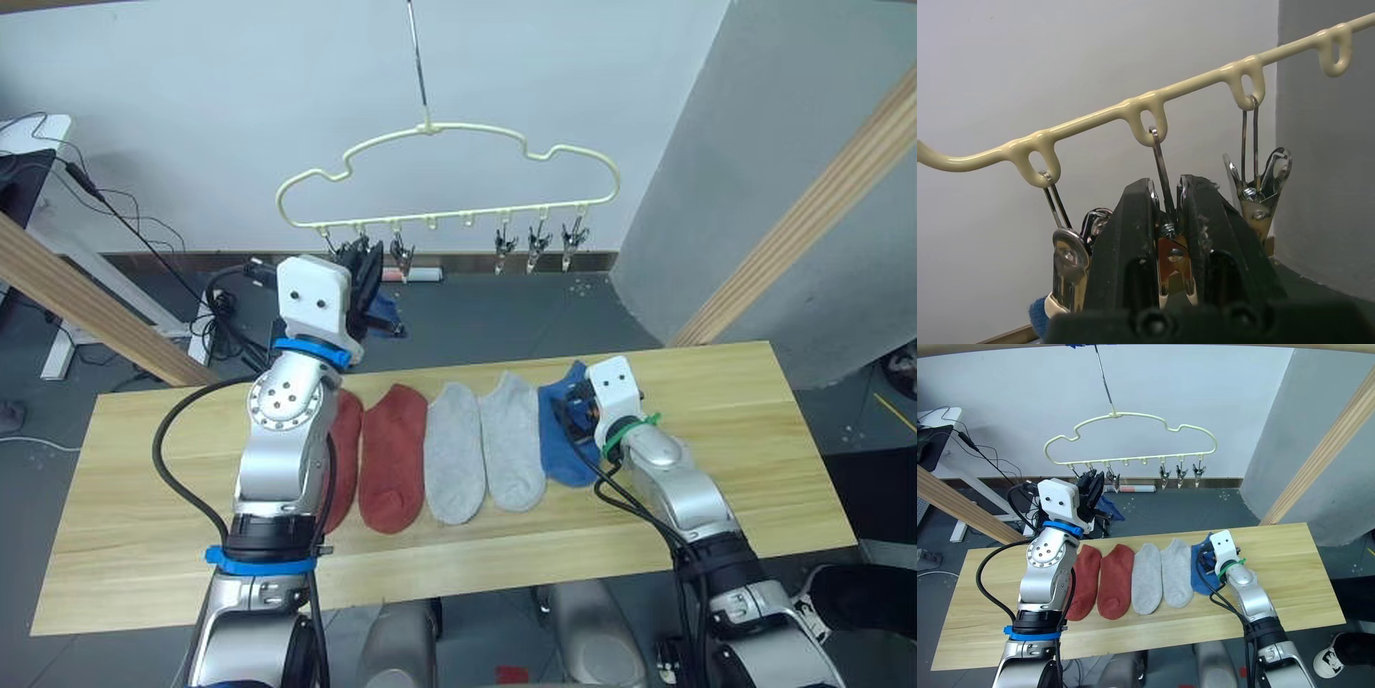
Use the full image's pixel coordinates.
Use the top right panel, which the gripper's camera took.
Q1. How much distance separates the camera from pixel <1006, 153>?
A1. Approximately 115 mm.

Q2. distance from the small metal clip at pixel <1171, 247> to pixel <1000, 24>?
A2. My estimate is 752 mm.

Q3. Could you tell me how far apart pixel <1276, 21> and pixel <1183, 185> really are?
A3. My estimate is 905 mm.

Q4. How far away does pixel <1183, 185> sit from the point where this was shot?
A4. Estimated at 94 mm.

